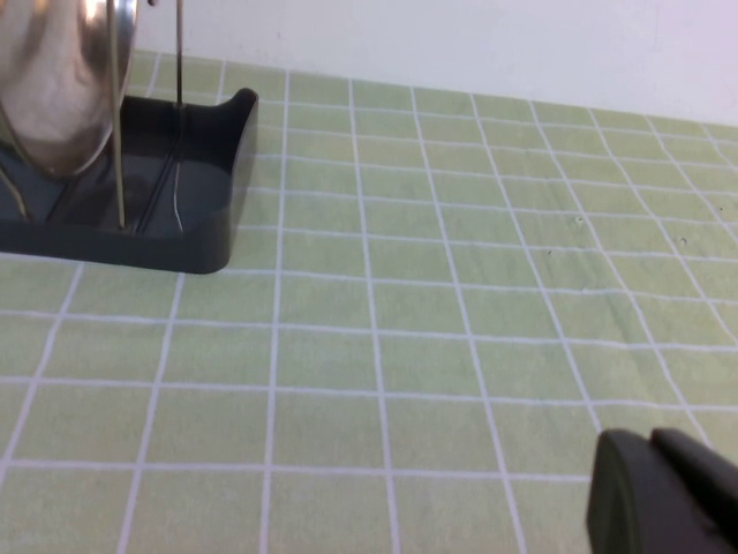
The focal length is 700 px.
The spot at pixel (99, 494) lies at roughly 0.269 m from the camera.
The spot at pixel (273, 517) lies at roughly 0.274 m from the camera.
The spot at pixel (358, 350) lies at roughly 0.349 m from the camera.
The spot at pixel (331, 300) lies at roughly 0.373 m from the camera.
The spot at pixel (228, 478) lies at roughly 0.283 m from the camera.
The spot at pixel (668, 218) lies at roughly 0.499 m from the camera.
